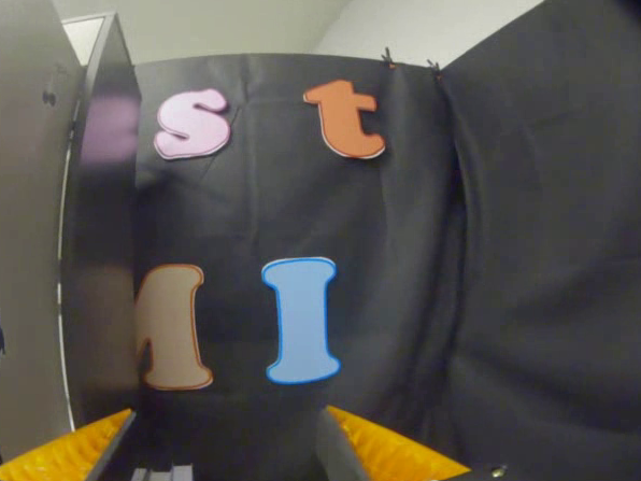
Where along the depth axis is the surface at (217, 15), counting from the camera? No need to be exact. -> Roughly 167 centimetres.
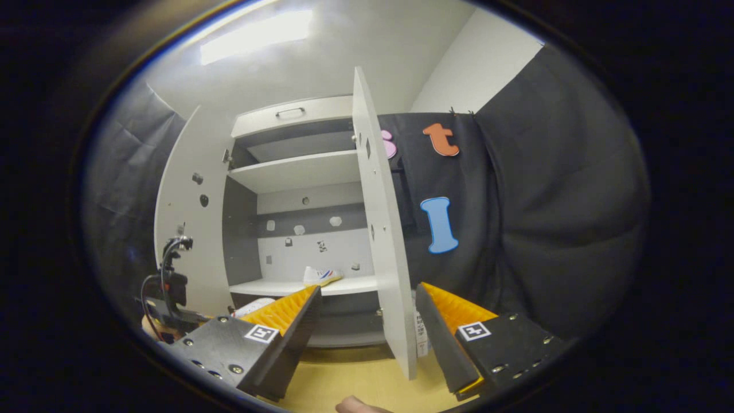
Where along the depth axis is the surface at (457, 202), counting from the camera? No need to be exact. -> Roughly 94 centimetres.
